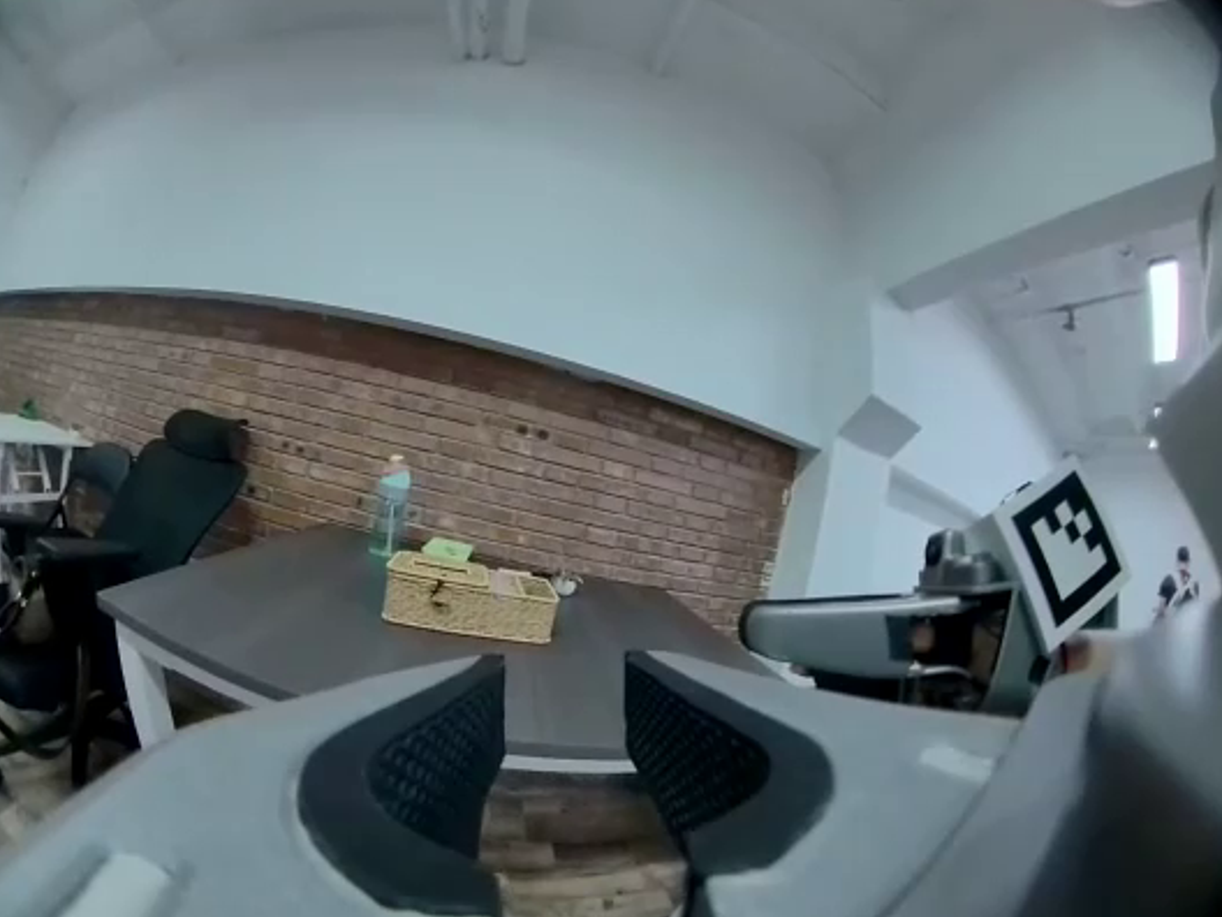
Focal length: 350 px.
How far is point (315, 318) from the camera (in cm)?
99.4
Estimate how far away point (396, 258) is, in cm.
92.5
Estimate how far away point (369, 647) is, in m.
0.450
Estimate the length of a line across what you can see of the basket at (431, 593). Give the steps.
Actual size ≈ 30.7 cm
Opposite edges: (386, 584), (555, 616)
Size in the image = √((555 − 386)² + (616 − 584)²) = 172 px
